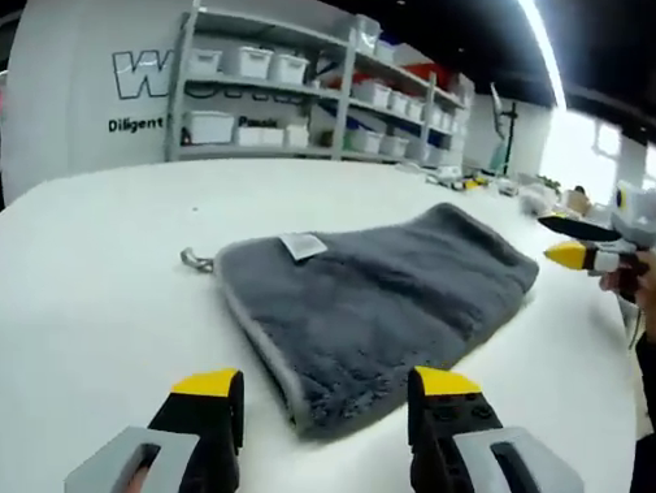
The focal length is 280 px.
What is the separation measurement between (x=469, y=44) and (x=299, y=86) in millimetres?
3011

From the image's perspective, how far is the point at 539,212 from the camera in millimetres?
869

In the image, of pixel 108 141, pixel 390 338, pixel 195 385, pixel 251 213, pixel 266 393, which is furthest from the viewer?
pixel 108 141

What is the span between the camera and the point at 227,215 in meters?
0.40

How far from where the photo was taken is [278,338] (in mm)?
151

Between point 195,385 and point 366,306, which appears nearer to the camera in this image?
point 195,385

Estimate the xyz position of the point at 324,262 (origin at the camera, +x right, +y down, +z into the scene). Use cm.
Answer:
(-0.3, 1.3, 22.8)

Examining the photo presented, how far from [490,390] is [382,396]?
0.09m

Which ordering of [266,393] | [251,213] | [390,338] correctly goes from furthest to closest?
[251,213] → [390,338] → [266,393]

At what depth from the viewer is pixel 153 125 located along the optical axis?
6.676ft

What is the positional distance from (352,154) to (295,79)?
1.06m

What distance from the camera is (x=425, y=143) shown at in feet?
11.33

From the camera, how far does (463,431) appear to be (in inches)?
2.50

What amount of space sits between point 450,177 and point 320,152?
5.769ft

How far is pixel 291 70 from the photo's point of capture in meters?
2.01

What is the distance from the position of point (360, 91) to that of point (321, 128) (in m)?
0.66

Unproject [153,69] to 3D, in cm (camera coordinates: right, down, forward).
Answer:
(-159.8, -165.2, 178.2)

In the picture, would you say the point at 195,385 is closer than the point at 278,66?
Yes

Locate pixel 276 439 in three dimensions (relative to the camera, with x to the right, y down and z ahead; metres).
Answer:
(-0.025, 0.095, 0.110)

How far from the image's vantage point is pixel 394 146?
11.070ft

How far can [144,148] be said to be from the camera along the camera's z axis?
81.44 inches

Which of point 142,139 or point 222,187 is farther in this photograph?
point 142,139

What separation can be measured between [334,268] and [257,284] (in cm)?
6.2
